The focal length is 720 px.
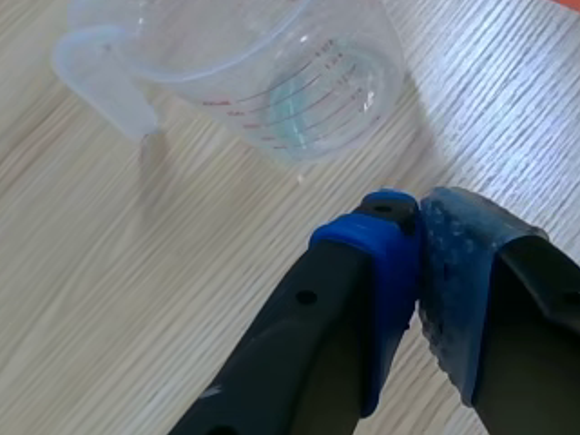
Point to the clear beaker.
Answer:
[258, 17]

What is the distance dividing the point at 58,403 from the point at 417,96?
19.2cm

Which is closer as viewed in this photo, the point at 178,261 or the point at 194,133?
the point at 178,261

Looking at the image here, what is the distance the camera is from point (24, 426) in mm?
304

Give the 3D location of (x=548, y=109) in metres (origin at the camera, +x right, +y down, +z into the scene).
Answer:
(0.098, -0.041, 0.261)

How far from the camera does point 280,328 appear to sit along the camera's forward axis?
82 millimetres

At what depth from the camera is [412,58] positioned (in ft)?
0.975

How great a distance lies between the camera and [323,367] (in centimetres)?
8.0

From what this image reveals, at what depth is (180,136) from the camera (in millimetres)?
334

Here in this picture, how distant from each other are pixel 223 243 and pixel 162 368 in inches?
2.16

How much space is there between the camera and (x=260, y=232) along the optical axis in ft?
0.964

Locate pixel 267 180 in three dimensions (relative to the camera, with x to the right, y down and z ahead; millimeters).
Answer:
(-9, -16, 303)

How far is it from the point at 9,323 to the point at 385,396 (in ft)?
0.586

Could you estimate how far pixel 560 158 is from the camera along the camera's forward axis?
25.1 centimetres

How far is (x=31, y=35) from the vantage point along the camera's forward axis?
1.357 ft

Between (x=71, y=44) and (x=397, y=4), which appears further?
(x=397, y=4)

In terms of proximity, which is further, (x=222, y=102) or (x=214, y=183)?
(x=214, y=183)

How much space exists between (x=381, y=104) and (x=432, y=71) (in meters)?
0.029
